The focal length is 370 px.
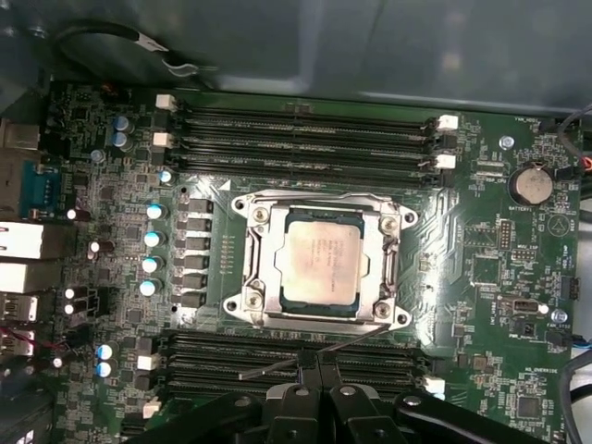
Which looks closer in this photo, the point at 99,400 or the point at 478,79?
the point at 478,79

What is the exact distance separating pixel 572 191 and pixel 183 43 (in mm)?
220

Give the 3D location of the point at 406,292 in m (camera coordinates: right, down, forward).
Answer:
(0.062, 0.037, 0.203)

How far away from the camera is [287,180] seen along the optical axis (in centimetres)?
20.4

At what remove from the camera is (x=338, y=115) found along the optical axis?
0.204 metres

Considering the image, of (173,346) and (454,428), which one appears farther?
(173,346)

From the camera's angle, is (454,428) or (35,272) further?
(35,272)

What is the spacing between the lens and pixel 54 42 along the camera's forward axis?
0.150 metres

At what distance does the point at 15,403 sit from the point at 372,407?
18.9 centimetres

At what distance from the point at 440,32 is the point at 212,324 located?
17.5 centimetres

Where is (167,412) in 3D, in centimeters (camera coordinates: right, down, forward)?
(-6.3, 9.3, 18.2)

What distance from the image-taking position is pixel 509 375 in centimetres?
20.2

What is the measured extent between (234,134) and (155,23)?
0.066 metres

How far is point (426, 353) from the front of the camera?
0.662 feet

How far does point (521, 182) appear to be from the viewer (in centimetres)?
19.8

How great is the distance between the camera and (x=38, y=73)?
0.163 metres

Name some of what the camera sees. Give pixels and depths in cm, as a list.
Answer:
- cpu cover (261, 268): 19.8 cm
- thin metal locking lever (270, 368): 19.7 cm

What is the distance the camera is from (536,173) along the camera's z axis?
0.199m
